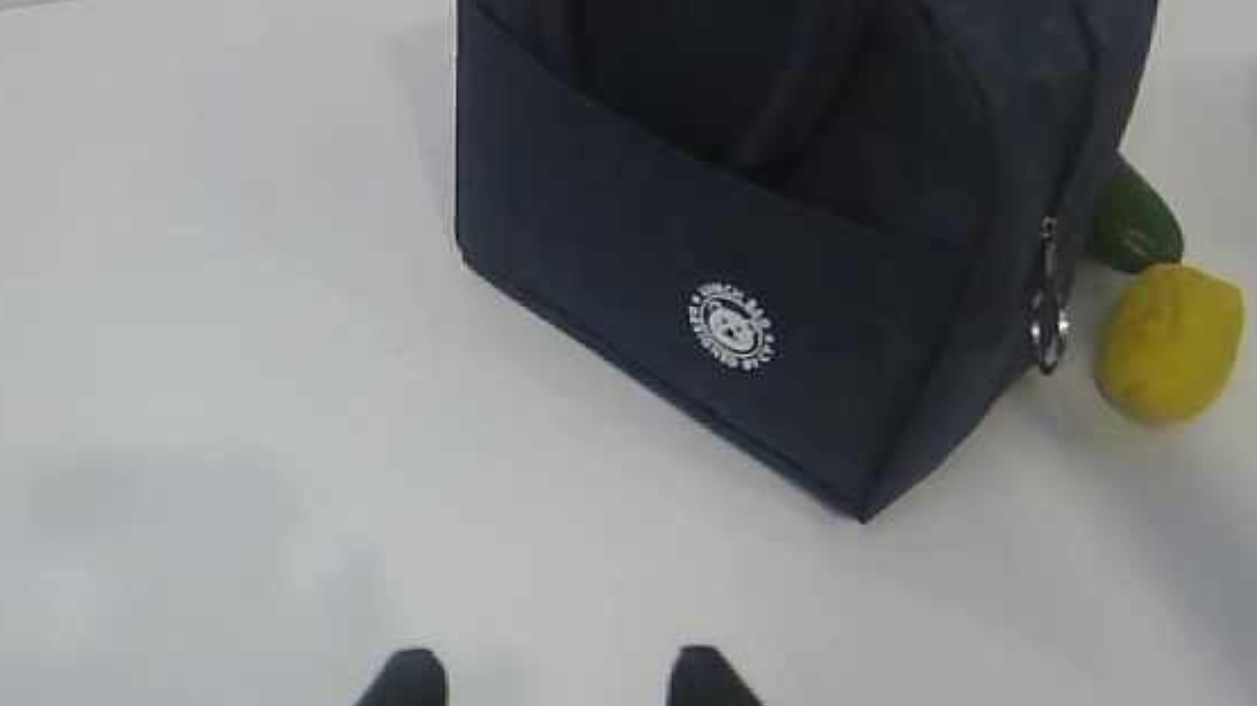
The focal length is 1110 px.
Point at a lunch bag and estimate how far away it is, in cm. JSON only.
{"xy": [781, 175], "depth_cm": 33.0}
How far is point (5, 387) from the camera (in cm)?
45.4
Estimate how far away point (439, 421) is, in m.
0.437
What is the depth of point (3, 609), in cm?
39.4
